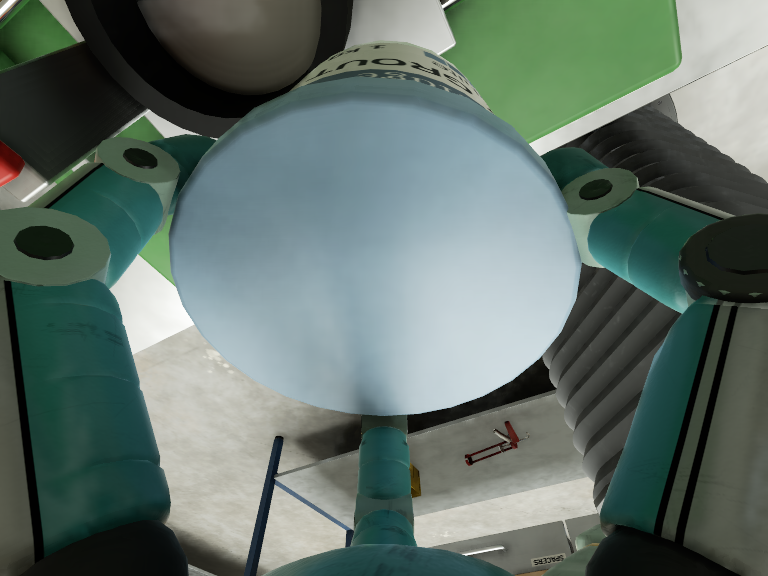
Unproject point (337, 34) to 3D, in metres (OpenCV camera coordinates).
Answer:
(-0.021, -0.115, 0.194)

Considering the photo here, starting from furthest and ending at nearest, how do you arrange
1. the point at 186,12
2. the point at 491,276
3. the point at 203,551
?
1. the point at 203,551
2. the point at 186,12
3. the point at 491,276

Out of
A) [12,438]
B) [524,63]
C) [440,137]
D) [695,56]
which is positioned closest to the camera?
[12,438]

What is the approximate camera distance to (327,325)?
119 mm

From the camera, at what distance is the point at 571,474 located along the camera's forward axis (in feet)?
7.212

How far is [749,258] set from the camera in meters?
0.062

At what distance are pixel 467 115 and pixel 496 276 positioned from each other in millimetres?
40

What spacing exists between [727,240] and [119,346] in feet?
0.309

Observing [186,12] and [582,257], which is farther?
[186,12]

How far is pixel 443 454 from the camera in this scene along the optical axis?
2.079 metres

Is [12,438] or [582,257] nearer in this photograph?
[12,438]

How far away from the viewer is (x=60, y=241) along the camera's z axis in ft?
0.221

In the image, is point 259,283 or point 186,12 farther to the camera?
point 186,12

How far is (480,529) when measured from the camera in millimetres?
3245

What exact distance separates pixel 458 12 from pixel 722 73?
1394 millimetres

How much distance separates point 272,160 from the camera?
88 millimetres

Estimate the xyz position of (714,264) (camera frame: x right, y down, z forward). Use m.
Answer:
(0.050, -0.004, 0.065)

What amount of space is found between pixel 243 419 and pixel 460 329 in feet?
8.019

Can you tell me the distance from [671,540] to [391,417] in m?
0.112

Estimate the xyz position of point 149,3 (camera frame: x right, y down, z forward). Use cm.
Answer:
(-12.1, -14.7, 22.0)

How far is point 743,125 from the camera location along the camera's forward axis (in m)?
1.294

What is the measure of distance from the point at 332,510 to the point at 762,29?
2.693 meters

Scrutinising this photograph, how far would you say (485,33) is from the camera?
0.254m
